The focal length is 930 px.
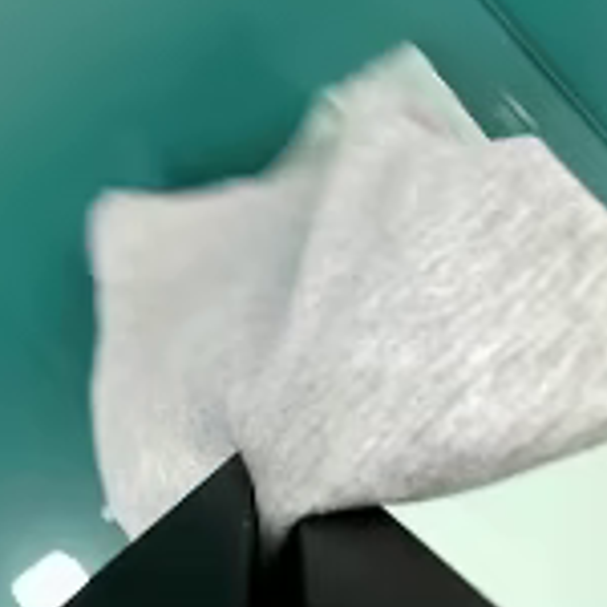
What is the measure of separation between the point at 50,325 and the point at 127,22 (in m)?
0.15

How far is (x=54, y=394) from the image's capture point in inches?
17.05

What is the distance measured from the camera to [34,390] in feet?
1.42

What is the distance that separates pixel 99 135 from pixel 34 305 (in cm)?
8.9

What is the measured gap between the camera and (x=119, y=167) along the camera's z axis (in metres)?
0.45

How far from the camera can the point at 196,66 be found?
457 millimetres

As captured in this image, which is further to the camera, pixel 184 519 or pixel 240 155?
pixel 240 155

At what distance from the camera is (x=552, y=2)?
480 millimetres

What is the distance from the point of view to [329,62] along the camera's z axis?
46.0 cm

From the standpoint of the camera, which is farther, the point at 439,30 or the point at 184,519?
the point at 439,30

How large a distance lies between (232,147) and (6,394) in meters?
0.16

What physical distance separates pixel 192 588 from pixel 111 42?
1.284 feet

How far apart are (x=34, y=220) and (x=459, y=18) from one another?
0.23 meters

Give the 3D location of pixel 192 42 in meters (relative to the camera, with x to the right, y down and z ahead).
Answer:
(-0.055, -0.129, 0.459)

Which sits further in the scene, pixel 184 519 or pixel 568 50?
pixel 568 50

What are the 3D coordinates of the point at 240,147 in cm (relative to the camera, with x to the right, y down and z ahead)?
(-3.1, -7.6, 45.4)

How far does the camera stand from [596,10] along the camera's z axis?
0.48m

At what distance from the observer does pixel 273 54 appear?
0.46 m

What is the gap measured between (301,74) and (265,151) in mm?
42

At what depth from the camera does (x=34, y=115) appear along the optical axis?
450 mm

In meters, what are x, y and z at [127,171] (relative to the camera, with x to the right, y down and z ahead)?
(-0.086, -0.064, 0.449)
